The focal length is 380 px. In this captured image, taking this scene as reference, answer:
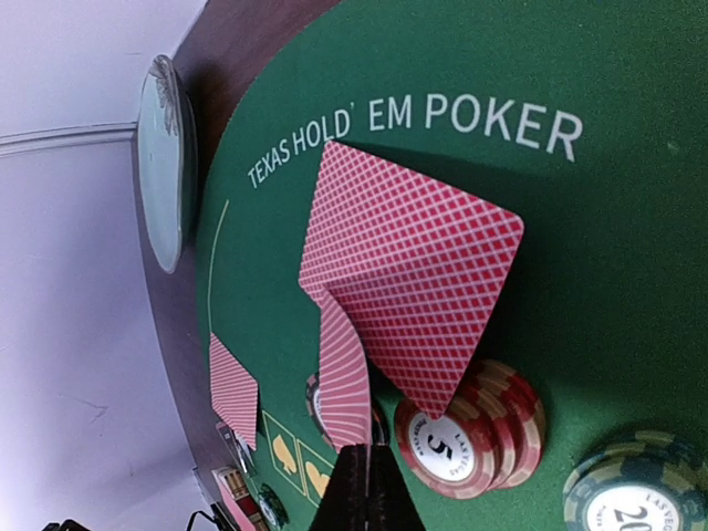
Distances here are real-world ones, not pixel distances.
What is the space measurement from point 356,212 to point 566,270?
0.071 meters

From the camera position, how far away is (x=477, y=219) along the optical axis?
8.9 centimetres

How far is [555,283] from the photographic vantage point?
0.083m

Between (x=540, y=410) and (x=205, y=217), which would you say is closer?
(x=540, y=410)

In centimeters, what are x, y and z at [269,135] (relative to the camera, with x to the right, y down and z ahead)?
(-4.4, -6.2, 17.3)

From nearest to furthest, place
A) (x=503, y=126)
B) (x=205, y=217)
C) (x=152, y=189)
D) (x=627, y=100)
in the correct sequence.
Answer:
(x=627, y=100) → (x=503, y=126) → (x=205, y=217) → (x=152, y=189)

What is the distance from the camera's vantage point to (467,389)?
98 millimetres

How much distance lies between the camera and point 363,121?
4.86 inches

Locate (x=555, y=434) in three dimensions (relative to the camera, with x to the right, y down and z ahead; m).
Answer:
(0.055, 0.048, 0.087)

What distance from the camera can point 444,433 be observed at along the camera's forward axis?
0.334 ft

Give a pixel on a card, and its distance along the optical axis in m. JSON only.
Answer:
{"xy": [415, 278], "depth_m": 0.107}

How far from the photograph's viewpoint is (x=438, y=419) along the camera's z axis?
0.102 metres

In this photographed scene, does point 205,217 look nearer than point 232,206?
No

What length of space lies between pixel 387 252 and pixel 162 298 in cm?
46.7

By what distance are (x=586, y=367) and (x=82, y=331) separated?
0.742m

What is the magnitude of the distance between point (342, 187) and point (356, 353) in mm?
58

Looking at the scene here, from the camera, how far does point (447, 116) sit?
9.8 cm

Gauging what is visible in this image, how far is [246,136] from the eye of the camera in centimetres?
19.3
